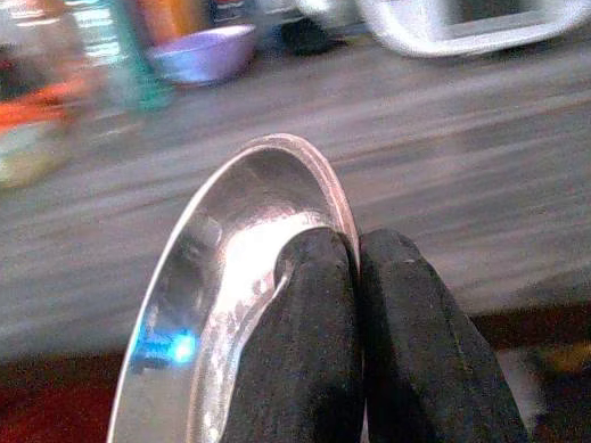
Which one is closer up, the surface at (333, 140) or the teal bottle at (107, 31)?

the surface at (333, 140)

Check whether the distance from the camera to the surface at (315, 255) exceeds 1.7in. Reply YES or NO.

YES

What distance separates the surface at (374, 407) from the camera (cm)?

6.9cm

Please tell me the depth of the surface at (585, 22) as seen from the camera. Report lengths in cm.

53.3cm

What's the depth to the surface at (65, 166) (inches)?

20.3in

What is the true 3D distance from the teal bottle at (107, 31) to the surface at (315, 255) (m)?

0.549m

